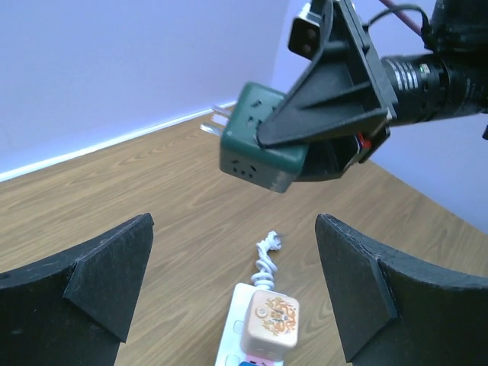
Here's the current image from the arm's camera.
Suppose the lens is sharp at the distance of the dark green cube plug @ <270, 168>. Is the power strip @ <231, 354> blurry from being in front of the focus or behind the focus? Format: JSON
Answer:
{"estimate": "behind the focus"}
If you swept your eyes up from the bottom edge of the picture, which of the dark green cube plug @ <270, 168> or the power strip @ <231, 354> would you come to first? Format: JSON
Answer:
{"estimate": "the power strip"}
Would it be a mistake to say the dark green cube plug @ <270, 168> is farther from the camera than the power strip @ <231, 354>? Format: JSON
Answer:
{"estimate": "yes"}
